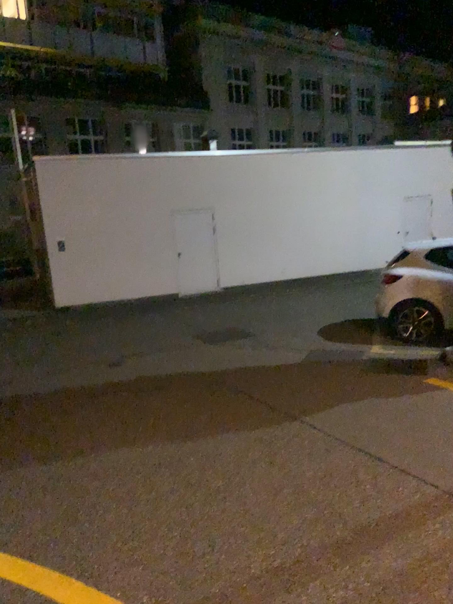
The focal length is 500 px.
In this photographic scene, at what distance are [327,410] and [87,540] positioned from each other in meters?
2.44

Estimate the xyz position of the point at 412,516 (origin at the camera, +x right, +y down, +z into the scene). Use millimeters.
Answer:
(1101, 1300, 2959)

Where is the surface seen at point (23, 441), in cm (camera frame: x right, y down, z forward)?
(-181, 131, 451)

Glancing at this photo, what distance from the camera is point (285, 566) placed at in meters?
2.66

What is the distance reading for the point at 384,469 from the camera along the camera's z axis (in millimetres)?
3518

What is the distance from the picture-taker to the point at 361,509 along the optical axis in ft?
10.1

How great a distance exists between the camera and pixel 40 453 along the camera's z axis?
424cm

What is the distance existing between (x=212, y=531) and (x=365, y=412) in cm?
204

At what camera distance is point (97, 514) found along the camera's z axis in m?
3.28

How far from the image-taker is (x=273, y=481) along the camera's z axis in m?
3.49

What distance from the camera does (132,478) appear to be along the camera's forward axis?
369cm

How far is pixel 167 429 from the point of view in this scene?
15.0ft

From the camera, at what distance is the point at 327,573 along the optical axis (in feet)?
8.49

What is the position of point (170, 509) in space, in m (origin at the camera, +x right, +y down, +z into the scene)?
(-0.36, 1.38, 3.25)
